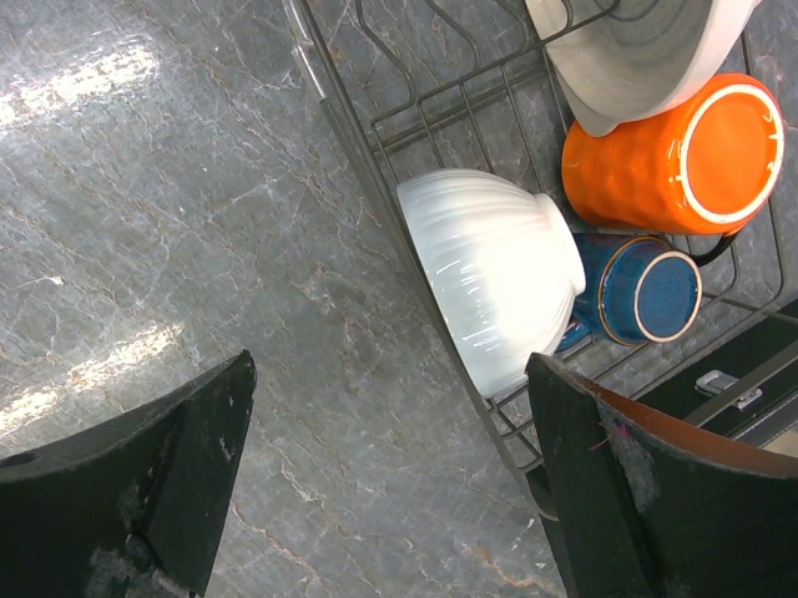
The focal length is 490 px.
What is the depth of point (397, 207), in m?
0.224
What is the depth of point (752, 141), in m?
0.252
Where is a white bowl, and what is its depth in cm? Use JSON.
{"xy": [496, 252], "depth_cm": 20.3}
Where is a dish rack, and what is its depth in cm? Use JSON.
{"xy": [439, 125], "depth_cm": 30.6}
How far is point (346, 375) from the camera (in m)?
0.321
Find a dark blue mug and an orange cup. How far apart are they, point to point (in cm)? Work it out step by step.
Dark blue mug: pixel (641, 298), depth ≈ 25.7 cm
Orange cup: pixel (693, 168), depth ≈ 24.6 cm
Offset across the image ≈ 6.9 cm
Depth offset = 25.7 − 24.6 = 1.1 cm
Distance = √(offset across the image² + depth offset²) = √(6.9² + 1.1²) = 7.0 cm
